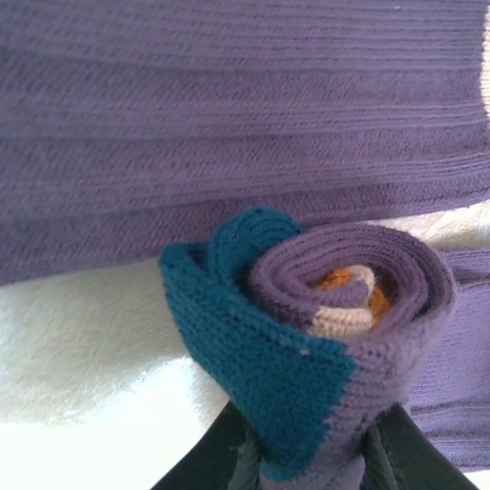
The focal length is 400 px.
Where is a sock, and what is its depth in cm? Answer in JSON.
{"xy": [309, 392], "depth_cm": 6.2}
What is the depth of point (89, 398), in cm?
9.4
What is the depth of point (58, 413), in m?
0.091
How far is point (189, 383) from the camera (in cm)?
10.4
